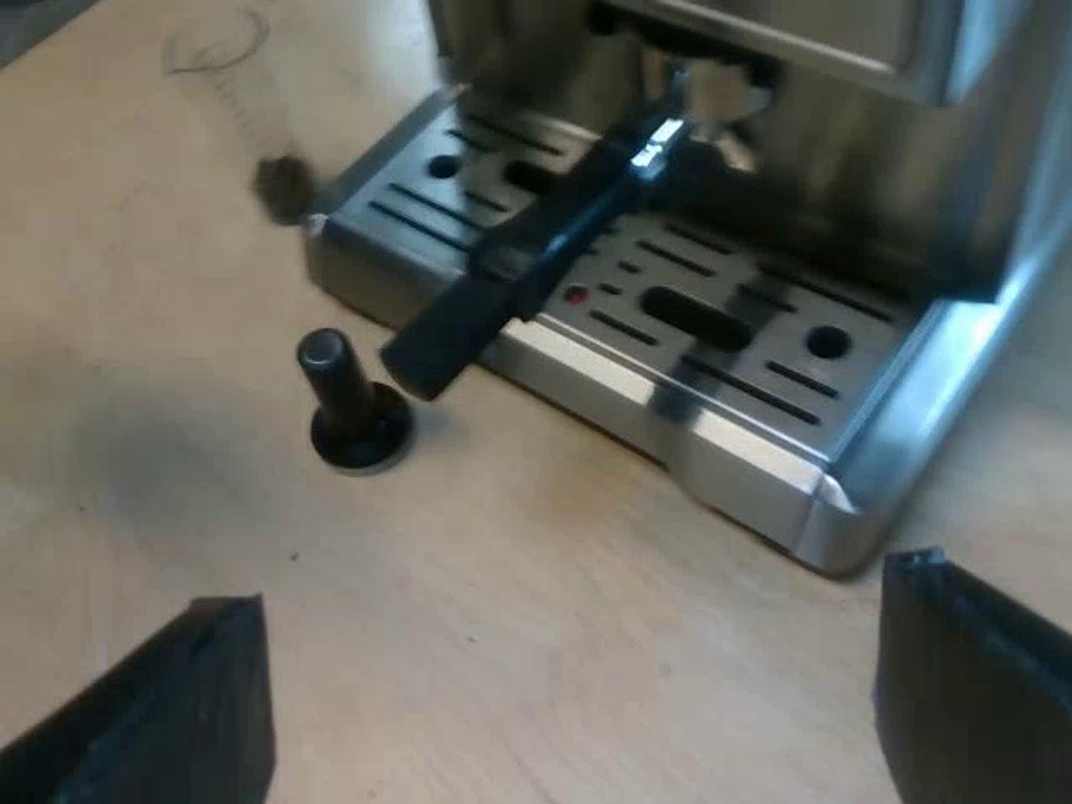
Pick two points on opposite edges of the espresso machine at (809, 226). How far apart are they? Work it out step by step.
Real size ≈ 30.3 cm
Endpoints: (444, 67), (1015, 317)
Apparent size = sqrt((1015 - 444)^2 + (317 - 67)^2) = 623 px
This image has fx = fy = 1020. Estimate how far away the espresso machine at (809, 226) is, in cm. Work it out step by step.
Distance from the camera = focal length * real size / apparent size = 1020 * 30.3 / 623 = 49.6 cm
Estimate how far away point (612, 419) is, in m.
0.462
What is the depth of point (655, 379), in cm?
43.9
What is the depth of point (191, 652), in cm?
9.0
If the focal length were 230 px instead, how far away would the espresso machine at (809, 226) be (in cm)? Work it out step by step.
Distance from the camera = focal length * real size / apparent size = 230 * 30.3 / 623 = 11.2 cm
